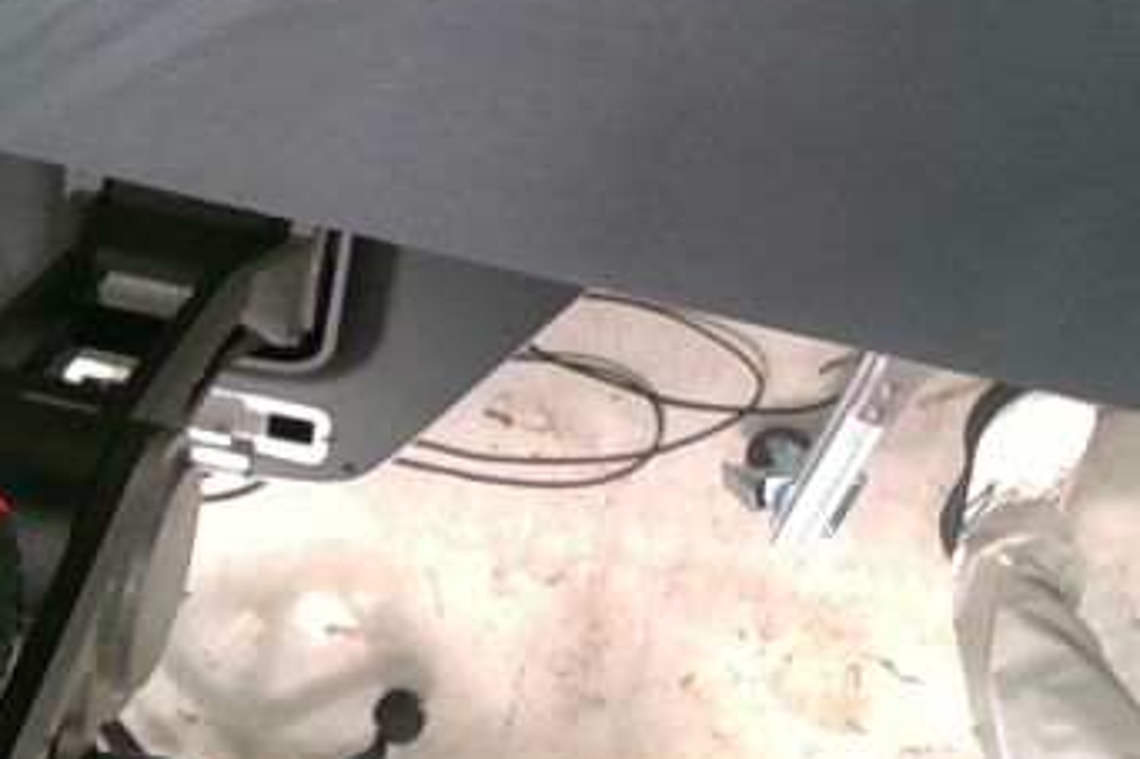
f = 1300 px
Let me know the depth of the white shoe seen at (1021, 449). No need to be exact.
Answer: The camera is 1.37m from the white shoe seen at (1021, 449).
